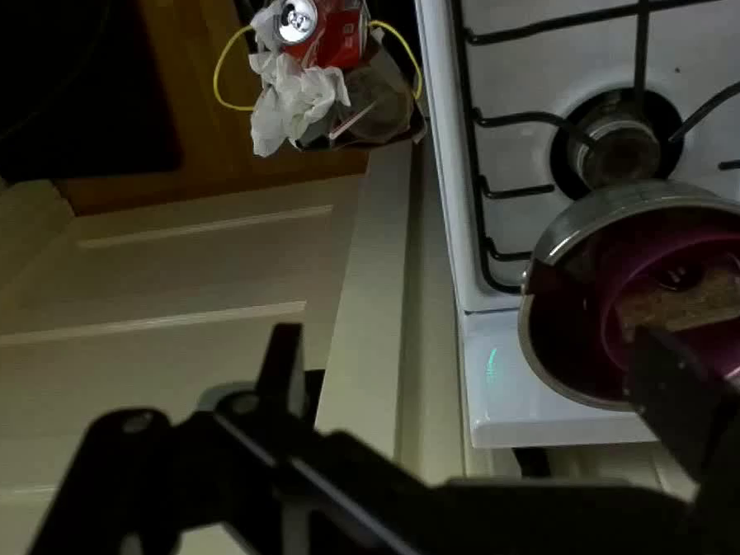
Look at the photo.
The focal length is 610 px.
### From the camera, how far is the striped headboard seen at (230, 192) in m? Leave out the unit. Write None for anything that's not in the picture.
None

